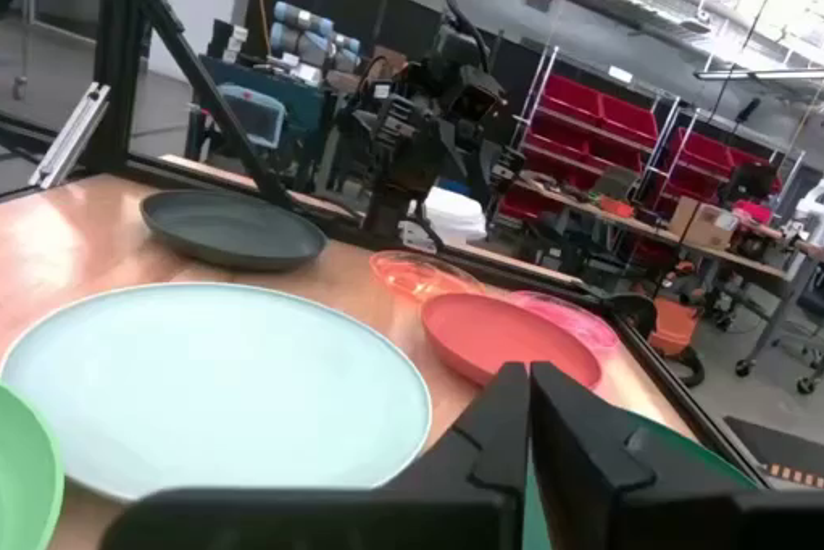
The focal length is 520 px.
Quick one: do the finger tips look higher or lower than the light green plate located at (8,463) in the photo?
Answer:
In the photo, the finger tips appear higher than the light green plate located at (8,463).
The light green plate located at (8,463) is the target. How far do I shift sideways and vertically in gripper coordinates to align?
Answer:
Aligning the claw with the light green plate located at (8,463) in the gripper frame takes 8.3 in left and 3.6 in down.
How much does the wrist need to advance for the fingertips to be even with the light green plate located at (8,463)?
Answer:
In the pointing direction, the distance still to close between the jaws and the light green plate located at (8,463) is 3.4 in.
